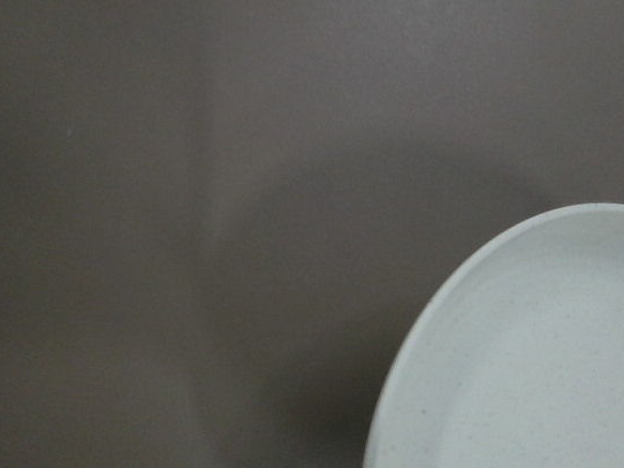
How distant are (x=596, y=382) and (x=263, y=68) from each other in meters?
0.19

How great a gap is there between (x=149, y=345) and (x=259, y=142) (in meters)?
0.10

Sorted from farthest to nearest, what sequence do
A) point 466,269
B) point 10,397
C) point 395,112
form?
1. point 395,112
2. point 10,397
3. point 466,269

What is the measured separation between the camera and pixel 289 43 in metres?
0.24

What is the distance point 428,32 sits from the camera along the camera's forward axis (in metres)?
0.26

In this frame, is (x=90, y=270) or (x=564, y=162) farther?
(x=564, y=162)

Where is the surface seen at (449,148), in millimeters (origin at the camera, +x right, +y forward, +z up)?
(66, 254, 41)

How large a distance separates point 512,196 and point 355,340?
10.5 centimetres

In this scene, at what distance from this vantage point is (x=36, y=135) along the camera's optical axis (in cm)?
21.9

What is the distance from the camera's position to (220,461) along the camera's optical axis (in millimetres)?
225

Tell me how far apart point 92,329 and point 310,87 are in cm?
13.9

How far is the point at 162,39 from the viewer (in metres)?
0.23

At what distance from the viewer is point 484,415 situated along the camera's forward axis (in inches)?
7.55

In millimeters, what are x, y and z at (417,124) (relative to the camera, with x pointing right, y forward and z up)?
(50, 252, 51)

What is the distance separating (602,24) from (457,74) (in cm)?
8.9

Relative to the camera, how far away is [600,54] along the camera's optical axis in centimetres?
27.5

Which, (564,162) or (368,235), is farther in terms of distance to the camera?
(564,162)

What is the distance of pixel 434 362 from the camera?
187mm

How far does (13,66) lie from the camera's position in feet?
0.72

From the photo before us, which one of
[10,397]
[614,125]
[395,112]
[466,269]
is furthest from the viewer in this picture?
[614,125]

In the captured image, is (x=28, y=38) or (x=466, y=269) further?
(x=28, y=38)

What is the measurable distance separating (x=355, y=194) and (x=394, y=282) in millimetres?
44

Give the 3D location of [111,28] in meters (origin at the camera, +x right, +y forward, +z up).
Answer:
(-0.084, 0.227, 0.086)
